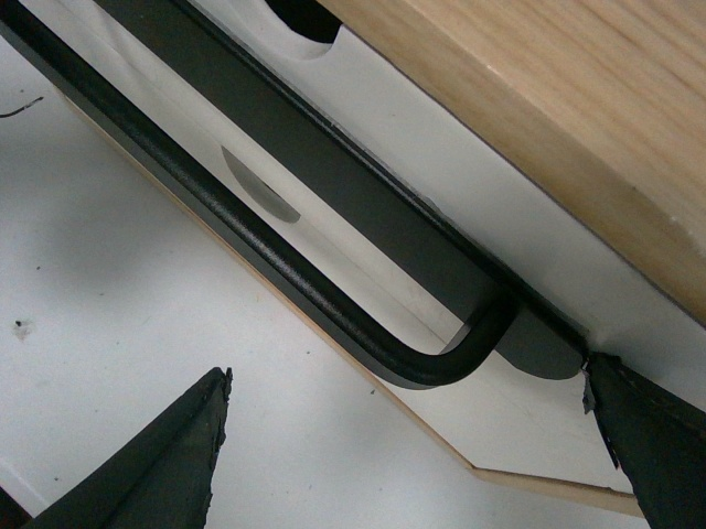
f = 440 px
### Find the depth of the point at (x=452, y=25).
72 millimeters

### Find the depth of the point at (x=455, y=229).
98 millimeters

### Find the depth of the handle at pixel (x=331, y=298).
94 millimeters

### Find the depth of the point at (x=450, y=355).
95 millimeters

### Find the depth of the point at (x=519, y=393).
140 millimeters

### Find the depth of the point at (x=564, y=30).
75 millimeters

